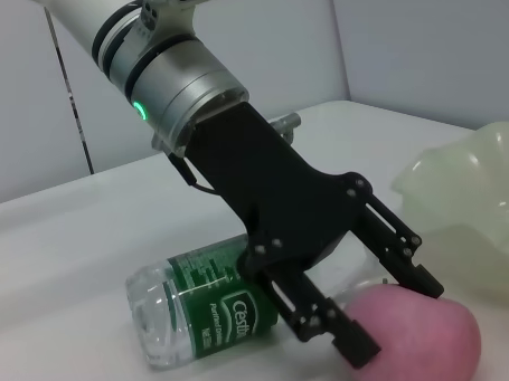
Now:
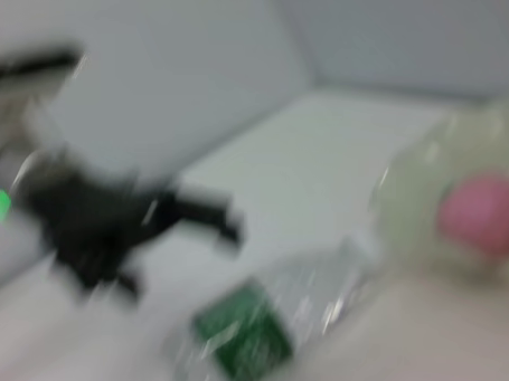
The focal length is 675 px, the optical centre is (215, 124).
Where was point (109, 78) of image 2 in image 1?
hidden
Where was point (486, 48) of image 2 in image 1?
out of view
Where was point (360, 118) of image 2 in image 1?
[382, 133]
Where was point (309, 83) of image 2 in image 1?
[331, 95]
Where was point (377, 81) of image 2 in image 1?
[406, 103]
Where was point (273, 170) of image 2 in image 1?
hidden
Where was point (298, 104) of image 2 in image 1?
[315, 112]
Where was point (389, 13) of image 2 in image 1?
[441, 30]
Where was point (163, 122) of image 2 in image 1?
hidden
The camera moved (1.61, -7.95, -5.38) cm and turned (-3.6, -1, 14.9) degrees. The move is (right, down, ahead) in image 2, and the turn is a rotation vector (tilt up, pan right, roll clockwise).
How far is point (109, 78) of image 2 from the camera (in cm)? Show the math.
Match in image 1: hidden, so can't triangulate
Depth by eye ≈ 89.3 cm
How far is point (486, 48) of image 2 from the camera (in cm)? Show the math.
Match in image 1: out of view, so can't triangulate
Depth by eye ≈ 66.5 cm
